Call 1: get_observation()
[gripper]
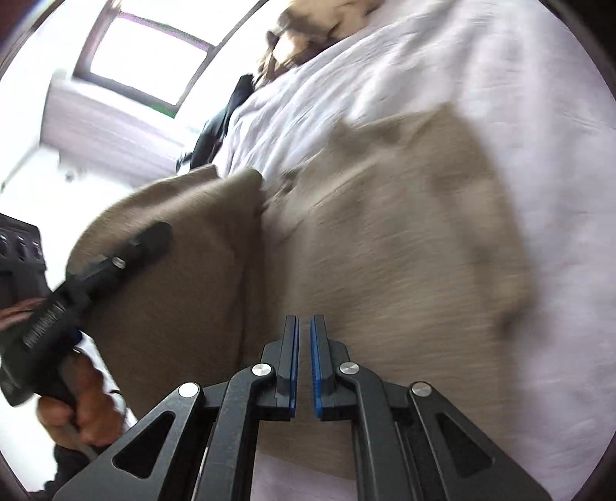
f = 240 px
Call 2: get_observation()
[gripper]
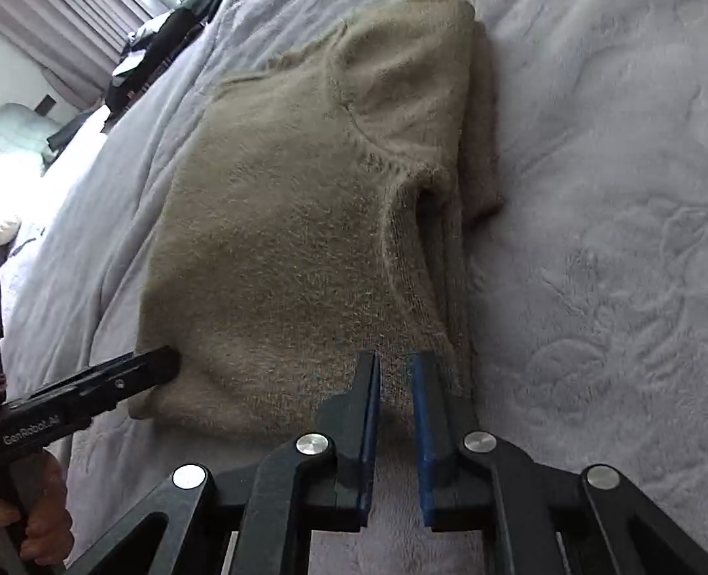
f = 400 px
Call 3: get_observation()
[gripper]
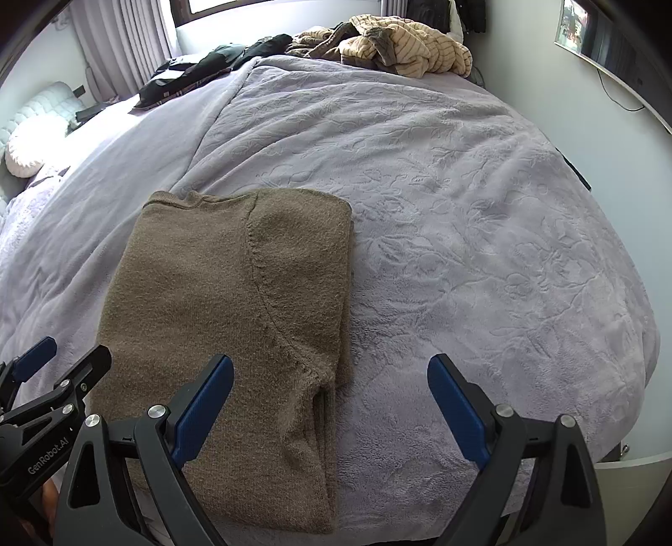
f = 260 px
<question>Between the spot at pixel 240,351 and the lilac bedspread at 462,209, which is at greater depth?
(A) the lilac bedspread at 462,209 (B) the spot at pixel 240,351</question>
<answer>A</answer>
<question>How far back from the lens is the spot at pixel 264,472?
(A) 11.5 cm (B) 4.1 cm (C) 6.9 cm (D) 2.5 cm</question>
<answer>A</answer>
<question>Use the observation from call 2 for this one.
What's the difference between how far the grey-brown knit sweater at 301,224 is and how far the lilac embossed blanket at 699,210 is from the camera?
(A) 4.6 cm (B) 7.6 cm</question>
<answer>B</answer>
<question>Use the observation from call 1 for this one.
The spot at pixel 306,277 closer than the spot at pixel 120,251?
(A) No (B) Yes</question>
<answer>A</answer>
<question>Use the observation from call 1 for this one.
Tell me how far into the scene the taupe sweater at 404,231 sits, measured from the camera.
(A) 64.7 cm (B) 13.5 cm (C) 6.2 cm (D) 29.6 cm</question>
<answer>B</answer>
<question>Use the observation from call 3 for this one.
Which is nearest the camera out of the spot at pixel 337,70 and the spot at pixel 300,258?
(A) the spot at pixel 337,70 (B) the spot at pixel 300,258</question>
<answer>B</answer>
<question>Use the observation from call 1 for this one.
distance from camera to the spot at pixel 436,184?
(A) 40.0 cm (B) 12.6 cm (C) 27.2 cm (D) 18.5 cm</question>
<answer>B</answer>
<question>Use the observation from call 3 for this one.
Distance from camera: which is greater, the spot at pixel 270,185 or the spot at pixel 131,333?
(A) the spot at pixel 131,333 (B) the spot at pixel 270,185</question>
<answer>B</answer>
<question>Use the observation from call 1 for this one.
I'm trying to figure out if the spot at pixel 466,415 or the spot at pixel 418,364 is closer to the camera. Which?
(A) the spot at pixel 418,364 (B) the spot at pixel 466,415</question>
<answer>B</answer>
